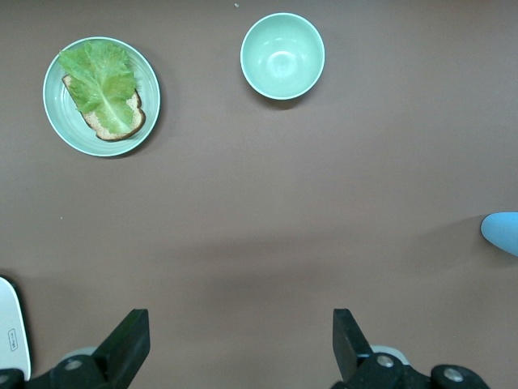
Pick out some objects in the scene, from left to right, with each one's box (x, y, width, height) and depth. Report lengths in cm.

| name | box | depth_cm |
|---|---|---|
| green bowl | [43, 36, 117, 120] | 54.5 |
| green lettuce leaf | [58, 41, 78, 93] | 51.7 |
| bread slice | [62, 75, 84, 67] | 54.1 |
| green bowl | [240, 13, 85, 87] | 53.8 |

